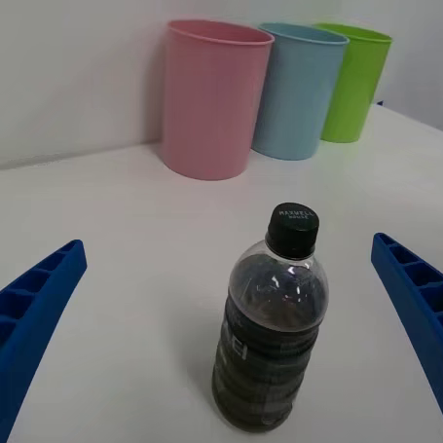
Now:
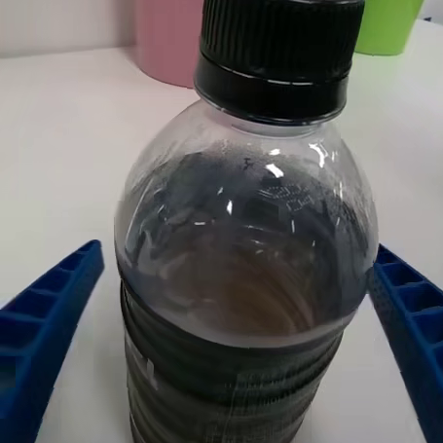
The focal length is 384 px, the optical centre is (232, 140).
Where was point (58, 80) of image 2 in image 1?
[108, 176]
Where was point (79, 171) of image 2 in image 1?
[143, 250]
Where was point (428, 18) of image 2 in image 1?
[380, 103]
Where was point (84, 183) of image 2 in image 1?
[149, 259]
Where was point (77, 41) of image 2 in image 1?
[115, 141]
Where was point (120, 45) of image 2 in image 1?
[145, 142]
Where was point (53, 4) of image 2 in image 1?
[101, 117]
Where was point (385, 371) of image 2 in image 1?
[342, 368]
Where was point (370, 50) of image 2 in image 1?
[334, 138]
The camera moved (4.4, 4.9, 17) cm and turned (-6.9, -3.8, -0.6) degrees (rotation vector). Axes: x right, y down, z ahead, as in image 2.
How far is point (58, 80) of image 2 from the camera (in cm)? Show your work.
In image 1: (108, 176)
Lens distortion: small
Corrected for the turn = (108, 176) rotated by (6.9, 3.8, 0.6) degrees = (136, 128)
Disparity in x = 136 - 58 = 78 px
Pixels from centre = 136 - 232 = -96 px
Depth = (focal length * move right - pixels from centre * move ahead) / disparity = (384 * 4.4 - (-96) * 17) / 78 = (1689.6 - (-1632)) / 78 = 3321.6 / 78 = 42.6 cm
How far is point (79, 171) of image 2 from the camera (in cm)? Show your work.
In image 1: (143, 250)
Lens distortion: small
Corrected for the turn = (143, 250) rotated by (6.9, 3.8, 0.6) degrees = (171, 200)
Disparity in x = 171 - 79 = 92 px
Pixels from centre = 171 - 232 = -61 px
Depth = (focal length * move right - pixels from centre * move ahead) / disparity = (384 * 4.4 - (-61) * 17) / 92 = (1689.6 - (-1037)) / 92 = 2726.6 / 92 = 29.6 cm
